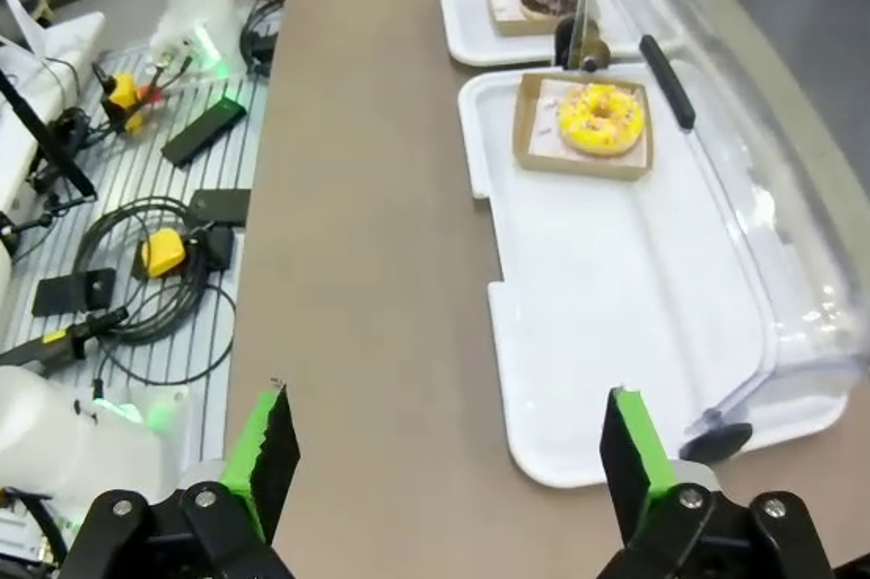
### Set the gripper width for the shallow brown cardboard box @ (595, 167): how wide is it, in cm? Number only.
15.1

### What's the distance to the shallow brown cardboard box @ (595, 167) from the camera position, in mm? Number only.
556

